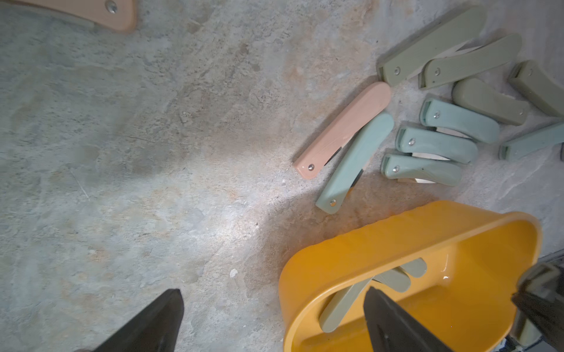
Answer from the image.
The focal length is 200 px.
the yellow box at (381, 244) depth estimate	16 cm
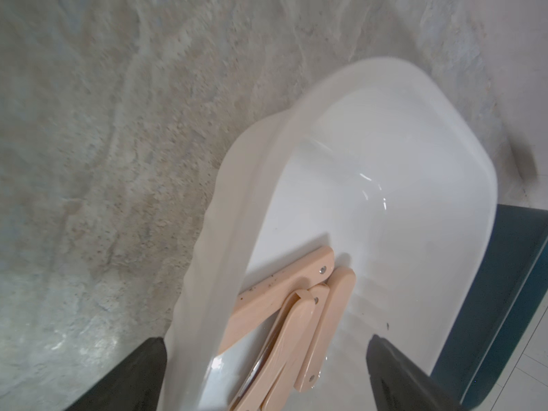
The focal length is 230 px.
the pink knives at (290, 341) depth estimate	16 cm
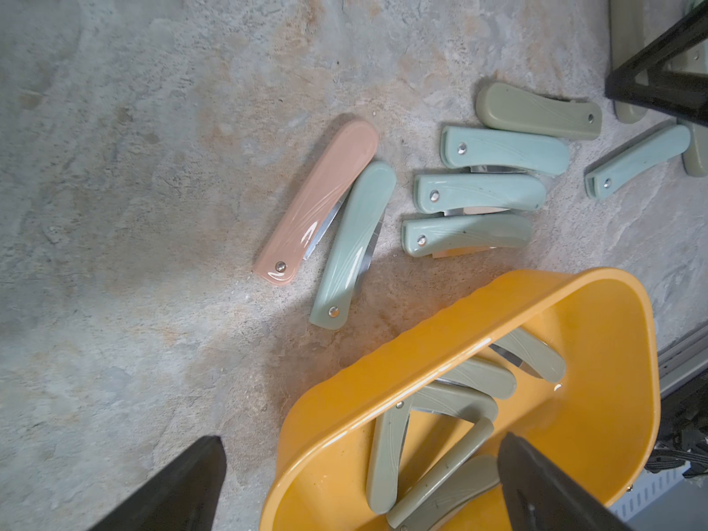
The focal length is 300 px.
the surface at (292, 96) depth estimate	16 cm
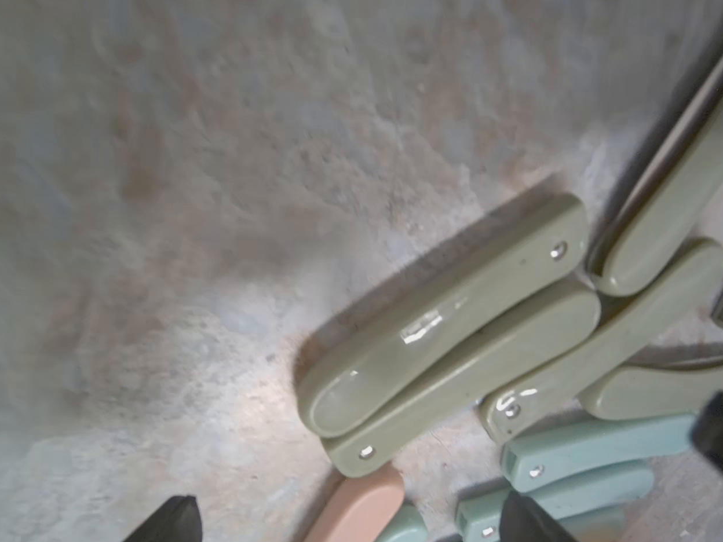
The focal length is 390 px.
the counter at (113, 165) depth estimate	8 cm
